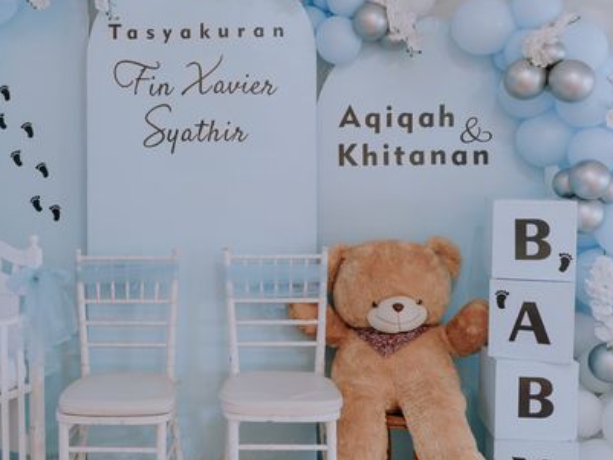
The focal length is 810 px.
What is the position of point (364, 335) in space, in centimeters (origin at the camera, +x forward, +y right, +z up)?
(297, 21, -38)

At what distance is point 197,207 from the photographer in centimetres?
305

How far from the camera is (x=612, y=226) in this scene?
2811 mm

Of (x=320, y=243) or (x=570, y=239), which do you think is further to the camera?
(x=320, y=243)

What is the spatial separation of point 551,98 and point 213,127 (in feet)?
3.98

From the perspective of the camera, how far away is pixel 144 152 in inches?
119

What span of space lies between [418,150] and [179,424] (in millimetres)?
1385

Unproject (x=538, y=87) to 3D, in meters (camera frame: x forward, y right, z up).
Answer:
(2.79, 0.76, 0.47)

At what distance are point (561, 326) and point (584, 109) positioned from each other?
2.37 ft

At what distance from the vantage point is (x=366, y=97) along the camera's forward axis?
313cm

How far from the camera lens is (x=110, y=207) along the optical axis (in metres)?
3.01

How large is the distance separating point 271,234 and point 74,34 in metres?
1.09

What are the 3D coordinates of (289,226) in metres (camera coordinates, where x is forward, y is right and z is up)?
(3.05, -0.07, 0.01)

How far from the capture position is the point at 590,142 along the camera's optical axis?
2.83m

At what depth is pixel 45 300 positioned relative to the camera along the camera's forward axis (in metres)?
2.71

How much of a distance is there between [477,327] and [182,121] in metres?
1.31

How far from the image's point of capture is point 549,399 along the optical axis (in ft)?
8.88

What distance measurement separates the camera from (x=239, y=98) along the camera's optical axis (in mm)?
3051

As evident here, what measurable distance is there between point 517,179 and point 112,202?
5.02 ft
